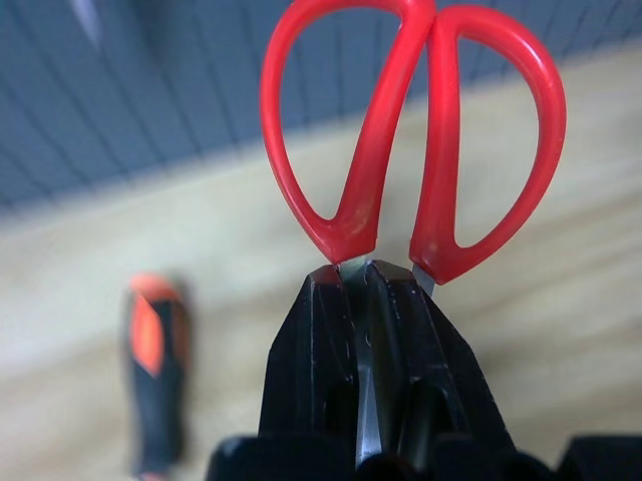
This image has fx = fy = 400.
<question>What distance is there between the point at [570, 59] and the red-handled scissors located at [377, 132]? No need to be exact.</question>
<answer>Estimated: 281 mm.</answer>
<question>What's the depth of the red-handled scissors located at [377, 132] in this frame? No need to be exact.</question>
<answer>93 mm or so.</answer>
<question>Is it the case that the point at [444, 229] lies farther from the camera than the point at [217, 113]? Yes or no?</question>
<answer>No</answer>
<question>How far back from the lens is the point at [372, 202]? No need to be exact.</question>
<answer>Estimated at 94 mm.</answer>
<question>What's the distance to the point at [52, 71] from the camera position? No need to be exact.</question>
<answer>That's 189 mm.</answer>
<question>Along the viewing direction, how far away is the point at [538, 355]? No need to be exact.</question>
<answer>Around 177 mm.</answer>
